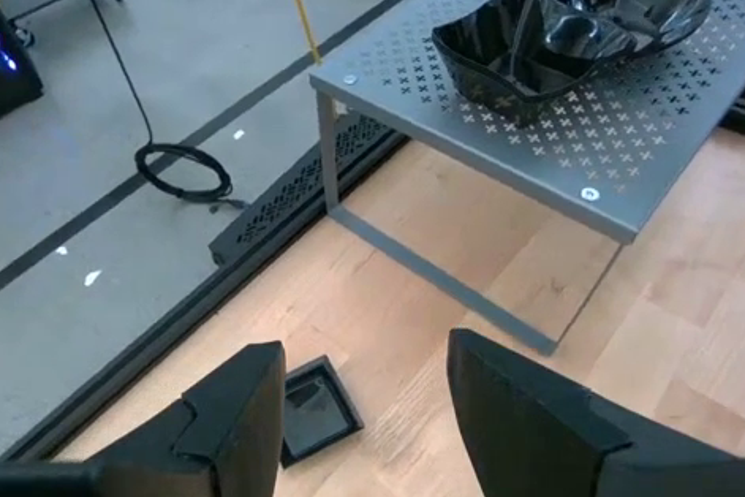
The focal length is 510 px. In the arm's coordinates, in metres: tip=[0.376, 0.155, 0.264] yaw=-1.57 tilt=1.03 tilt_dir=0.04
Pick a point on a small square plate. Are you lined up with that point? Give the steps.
Small square plate: at (313, 413)
Spot straight below the gripper: below the image
Gap right in the image ≈ -0.028 m
Gap up in the image ≈ 0.090 m
Image right, in the arm's axes = (cos(yaw), sin(yaw)) = (cos(-1.57), sin(-1.57)) = (0.001, -1.000)
Image up, in the arm's axes = (-sin(yaw), cos(yaw)) = (1.000, 0.001)
Move = gap right × image right + gap up × image up = -0.028 × (0.001, -1.000) + 0.090 × (1.000, 0.001) = (0.090, 0.028) m
Target = tip + move = (0.376, 0.155) + (0.090, 0.028) = (0.466, 0.183) m
Length of the move = √(0.090² + 0.028²) = 0.094 m
Lined up (within 0.02 m)? 0.094 ≥ 0.02, so no
